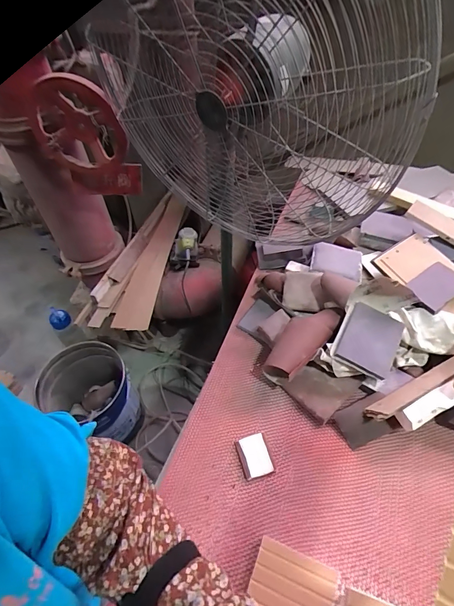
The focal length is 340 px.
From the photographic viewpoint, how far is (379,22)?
643mm

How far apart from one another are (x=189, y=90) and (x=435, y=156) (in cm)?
132.5

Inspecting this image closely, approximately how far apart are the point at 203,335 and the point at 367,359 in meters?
1.02

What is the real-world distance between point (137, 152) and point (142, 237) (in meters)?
0.51

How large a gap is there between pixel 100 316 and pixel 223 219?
575 millimetres

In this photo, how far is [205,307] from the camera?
1422 mm

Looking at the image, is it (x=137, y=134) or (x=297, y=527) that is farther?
(x=137, y=134)

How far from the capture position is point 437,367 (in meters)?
0.64

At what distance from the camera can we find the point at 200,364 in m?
1.45

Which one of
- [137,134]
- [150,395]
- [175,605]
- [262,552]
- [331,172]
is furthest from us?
[150,395]

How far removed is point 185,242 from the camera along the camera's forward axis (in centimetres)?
123.8

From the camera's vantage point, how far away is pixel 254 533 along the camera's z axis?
533 mm

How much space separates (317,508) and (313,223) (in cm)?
74.8

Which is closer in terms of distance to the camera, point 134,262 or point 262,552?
point 262,552

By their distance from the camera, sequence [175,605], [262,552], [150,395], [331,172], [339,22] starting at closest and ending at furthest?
1. [175,605]
2. [262,552]
3. [339,22]
4. [331,172]
5. [150,395]

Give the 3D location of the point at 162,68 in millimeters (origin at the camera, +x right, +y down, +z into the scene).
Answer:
(-138, -496, 726)

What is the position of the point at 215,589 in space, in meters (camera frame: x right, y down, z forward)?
(-0.009, 0.230, 0.276)

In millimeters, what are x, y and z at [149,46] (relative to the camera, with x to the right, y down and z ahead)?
(-157, -523, 698)

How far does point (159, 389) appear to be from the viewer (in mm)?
1431

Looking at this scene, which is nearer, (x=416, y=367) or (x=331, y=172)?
(x=416, y=367)

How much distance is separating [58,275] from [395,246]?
5.470 ft

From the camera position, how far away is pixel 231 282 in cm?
135.8

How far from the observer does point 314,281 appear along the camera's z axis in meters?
0.75
